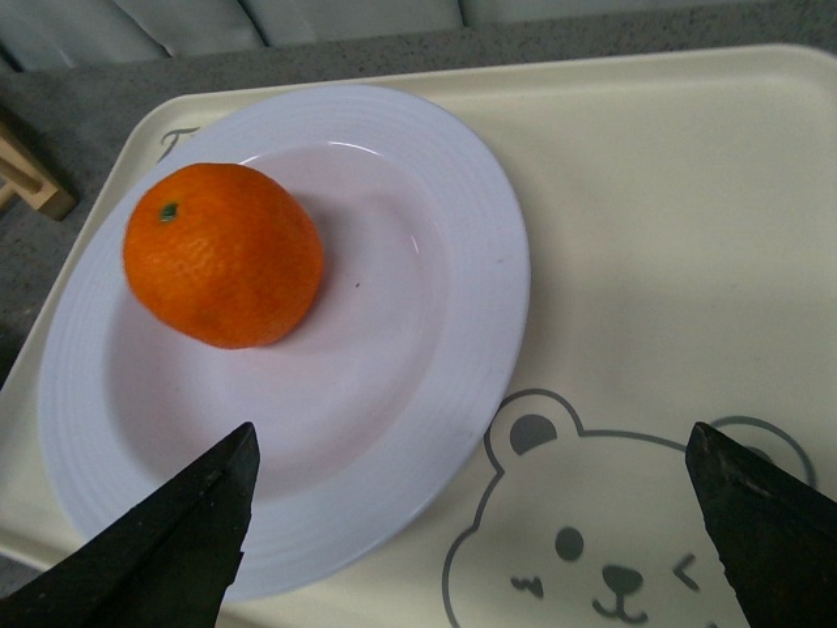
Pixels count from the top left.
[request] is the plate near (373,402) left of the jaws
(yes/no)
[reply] yes
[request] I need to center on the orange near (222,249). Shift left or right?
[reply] left
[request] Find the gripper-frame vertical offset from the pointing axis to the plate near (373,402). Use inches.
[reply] 2 inches down
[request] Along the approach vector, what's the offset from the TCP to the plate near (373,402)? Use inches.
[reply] 3 inches
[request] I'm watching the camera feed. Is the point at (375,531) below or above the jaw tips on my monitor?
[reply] below
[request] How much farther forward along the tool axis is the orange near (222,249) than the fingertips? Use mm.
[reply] 94 millimetres
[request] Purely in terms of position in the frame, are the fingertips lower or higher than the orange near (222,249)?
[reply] lower
